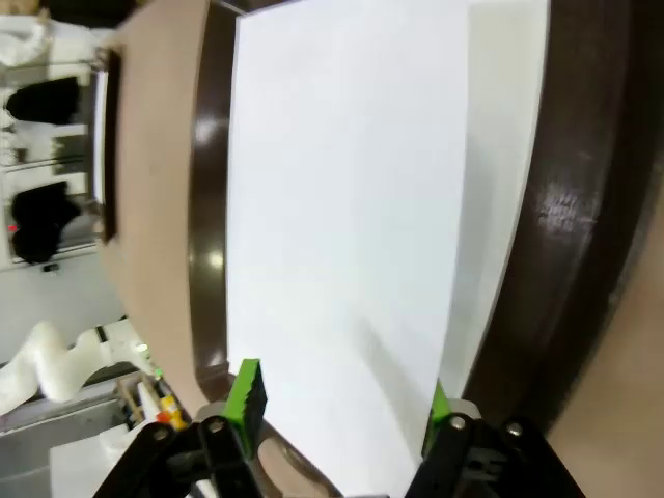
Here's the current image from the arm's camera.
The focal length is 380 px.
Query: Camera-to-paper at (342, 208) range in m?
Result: ~0.194m
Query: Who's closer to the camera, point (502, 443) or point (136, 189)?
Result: point (502, 443)
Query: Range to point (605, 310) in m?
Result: ~0.108m
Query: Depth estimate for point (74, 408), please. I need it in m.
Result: ~3.442m
